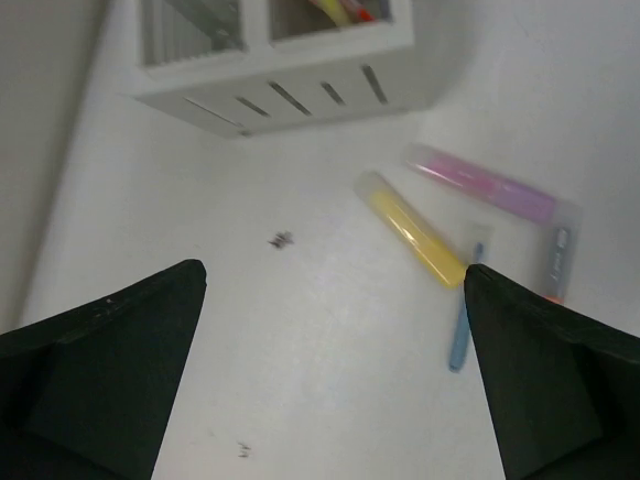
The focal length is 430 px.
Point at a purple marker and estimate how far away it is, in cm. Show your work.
Pixel: (480, 183)
Edges: (406, 153), (552, 213)
Size in the image = √((552 − 406)² + (213 − 153)²) = 158 px
True size ≈ 12.4 cm
Depth = focal length × true size / size in the image = 430 × 12.4 / 158 = 33.7 cm
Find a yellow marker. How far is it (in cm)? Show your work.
Pixel: (372, 188)
Edges: (401, 238), (422, 218)
Size in the image = √((422 − 401)² + (238 − 218)²) = 29 px
True size ≈ 2.5 cm
Depth = focal length × true size / size in the image = 430 × 2.5 / 29 = 37.1 cm
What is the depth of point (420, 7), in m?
0.366
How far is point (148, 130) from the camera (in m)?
0.429
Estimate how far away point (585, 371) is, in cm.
7.4
